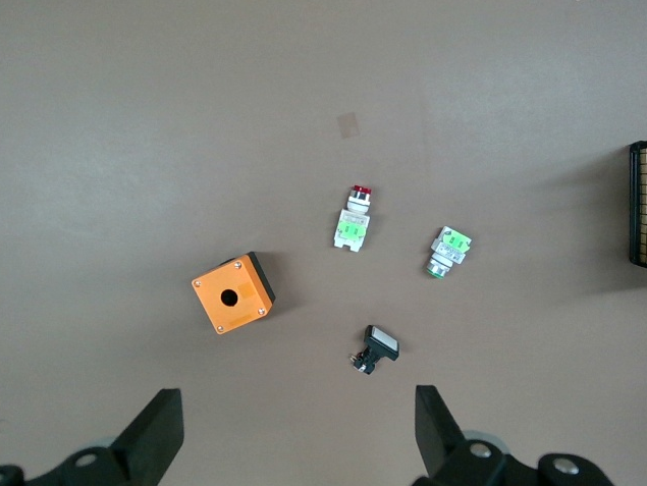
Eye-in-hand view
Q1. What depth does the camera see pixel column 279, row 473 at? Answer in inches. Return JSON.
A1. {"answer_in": 23.4}

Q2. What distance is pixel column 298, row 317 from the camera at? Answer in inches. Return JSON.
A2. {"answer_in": 21.8}

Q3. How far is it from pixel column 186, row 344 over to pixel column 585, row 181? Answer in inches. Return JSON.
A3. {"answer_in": 23.0}

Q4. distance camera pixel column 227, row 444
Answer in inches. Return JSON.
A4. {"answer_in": 23.3}

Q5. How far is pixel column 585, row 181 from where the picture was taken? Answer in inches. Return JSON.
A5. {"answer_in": 19.8}

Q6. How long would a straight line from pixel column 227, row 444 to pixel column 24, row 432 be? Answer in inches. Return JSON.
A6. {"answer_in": 12.5}

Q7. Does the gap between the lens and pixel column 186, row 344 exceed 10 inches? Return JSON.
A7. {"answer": true}

